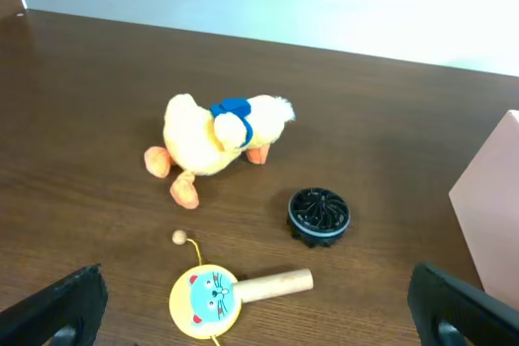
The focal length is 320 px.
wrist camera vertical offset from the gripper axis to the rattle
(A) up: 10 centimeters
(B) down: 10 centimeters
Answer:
B
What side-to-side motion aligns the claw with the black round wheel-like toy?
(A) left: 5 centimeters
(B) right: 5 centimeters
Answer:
B
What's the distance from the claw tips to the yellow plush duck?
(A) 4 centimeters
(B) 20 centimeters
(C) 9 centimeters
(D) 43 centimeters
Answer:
B
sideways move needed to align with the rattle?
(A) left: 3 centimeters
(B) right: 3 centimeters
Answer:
A
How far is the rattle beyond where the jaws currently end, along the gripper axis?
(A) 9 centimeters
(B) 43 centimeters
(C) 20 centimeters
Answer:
A
